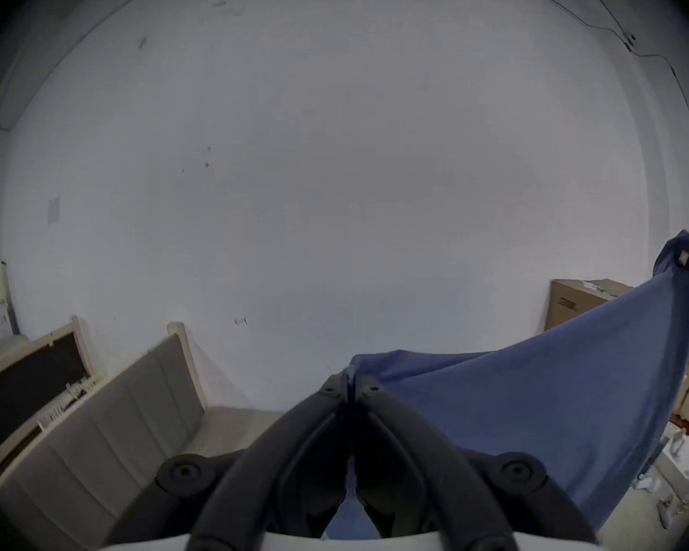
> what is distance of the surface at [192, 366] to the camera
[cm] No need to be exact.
The surface at [192, 366] lies at roughly 79 centimetres from the camera.
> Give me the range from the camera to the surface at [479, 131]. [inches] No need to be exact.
Seen from the camera, the surface at [479, 131] lies at a depth of 26 inches.
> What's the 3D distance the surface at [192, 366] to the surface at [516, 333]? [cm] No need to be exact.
The surface at [516, 333] lies at a distance from the surface at [192, 366] of about 134 centimetres.
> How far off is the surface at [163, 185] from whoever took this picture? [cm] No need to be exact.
The surface at [163, 185] lies at roughly 68 centimetres from the camera.
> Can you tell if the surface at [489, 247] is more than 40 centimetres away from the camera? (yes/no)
Yes
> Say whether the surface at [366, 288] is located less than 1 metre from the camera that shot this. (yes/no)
Yes
